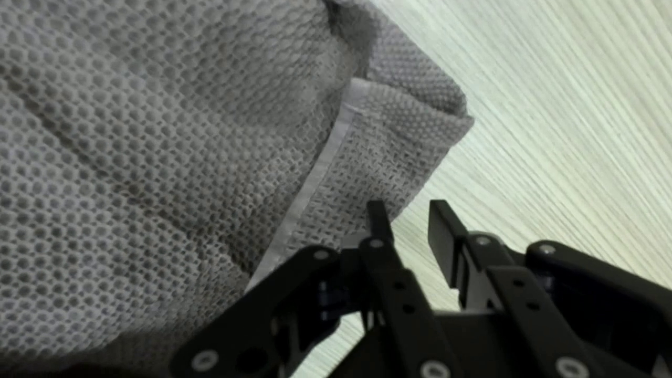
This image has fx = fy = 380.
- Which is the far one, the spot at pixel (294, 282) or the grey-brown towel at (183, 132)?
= grey-brown towel at (183, 132)
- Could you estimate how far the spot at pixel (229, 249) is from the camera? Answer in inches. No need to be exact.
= 7
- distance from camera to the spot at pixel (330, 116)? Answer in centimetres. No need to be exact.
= 18
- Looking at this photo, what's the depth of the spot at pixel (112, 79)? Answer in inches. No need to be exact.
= 6
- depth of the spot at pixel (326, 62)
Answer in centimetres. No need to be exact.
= 18
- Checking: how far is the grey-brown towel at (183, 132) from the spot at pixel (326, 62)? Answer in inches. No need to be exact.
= 3
